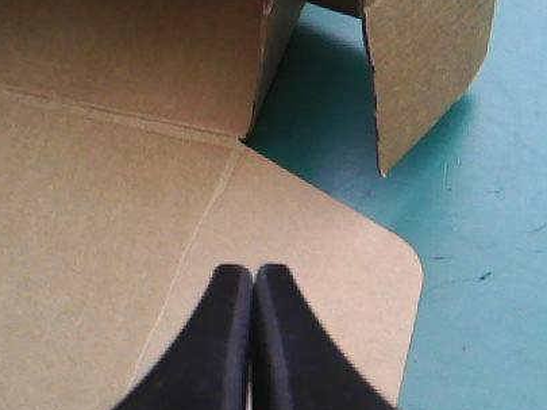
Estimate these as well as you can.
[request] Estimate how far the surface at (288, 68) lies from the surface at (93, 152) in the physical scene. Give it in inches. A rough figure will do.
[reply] 4
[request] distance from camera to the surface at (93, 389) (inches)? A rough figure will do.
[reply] 11
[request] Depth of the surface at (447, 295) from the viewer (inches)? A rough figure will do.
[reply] 11
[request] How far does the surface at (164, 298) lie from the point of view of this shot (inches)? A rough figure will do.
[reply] 11
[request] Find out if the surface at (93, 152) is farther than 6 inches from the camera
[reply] Yep.
